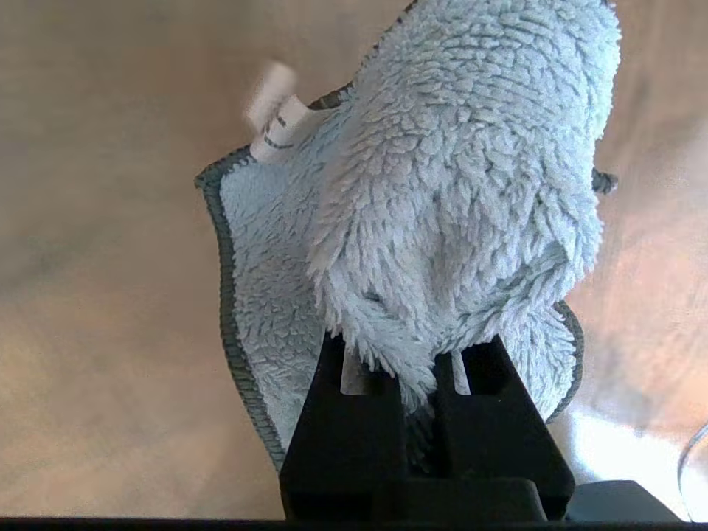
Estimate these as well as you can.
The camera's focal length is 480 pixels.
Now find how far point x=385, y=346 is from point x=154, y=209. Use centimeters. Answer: About 20.1cm.
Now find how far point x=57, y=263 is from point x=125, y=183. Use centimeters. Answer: About 5.6cm.
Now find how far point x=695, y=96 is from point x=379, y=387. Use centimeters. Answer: About 37.2cm.
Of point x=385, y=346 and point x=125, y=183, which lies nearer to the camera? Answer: It's point x=385, y=346.
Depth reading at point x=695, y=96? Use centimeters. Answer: Its depth is about 33.8cm.
